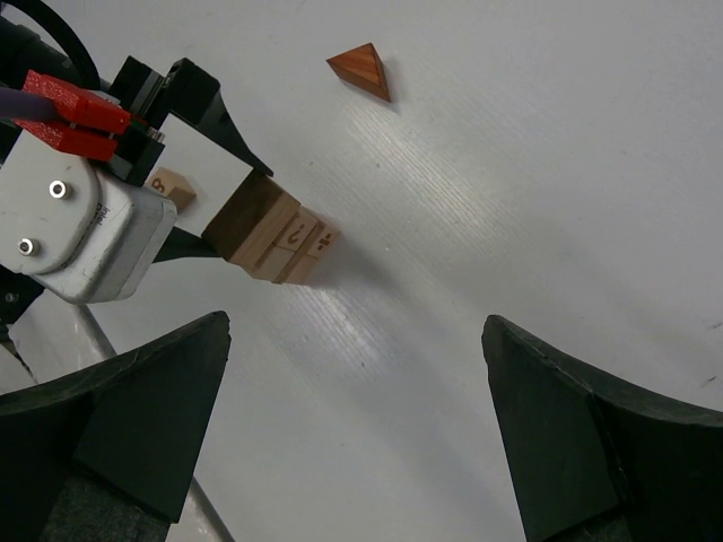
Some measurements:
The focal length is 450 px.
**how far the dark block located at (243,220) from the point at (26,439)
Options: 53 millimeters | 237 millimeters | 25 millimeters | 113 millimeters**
237 millimeters

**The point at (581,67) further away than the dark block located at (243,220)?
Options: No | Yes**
Yes

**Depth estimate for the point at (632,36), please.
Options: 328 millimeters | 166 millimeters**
328 millimeters

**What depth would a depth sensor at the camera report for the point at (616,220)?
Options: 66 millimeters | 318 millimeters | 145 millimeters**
318 millimeters

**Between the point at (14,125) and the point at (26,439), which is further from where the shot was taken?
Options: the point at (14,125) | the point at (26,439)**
the point at (14,125)

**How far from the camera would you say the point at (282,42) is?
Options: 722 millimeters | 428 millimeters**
428 millimeters

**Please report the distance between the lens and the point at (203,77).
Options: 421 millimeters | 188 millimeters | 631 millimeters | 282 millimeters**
188 millimeters

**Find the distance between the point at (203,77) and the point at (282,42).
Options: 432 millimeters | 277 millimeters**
277 millimeters

